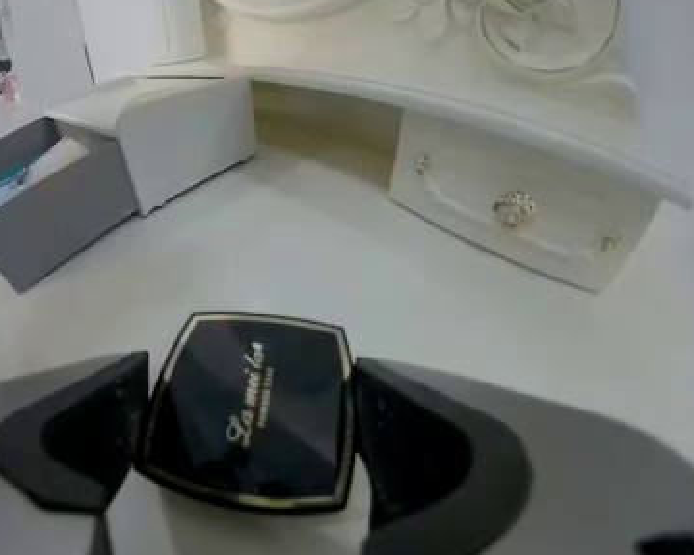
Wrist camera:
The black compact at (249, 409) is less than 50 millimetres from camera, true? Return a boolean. false
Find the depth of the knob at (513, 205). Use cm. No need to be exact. 17 centimetres
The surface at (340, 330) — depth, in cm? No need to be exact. 12 centimetres
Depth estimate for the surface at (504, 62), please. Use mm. 207 millimetres
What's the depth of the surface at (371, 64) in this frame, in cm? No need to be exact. 26 centimetres
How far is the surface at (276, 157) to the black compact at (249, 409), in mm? 247 millimetres
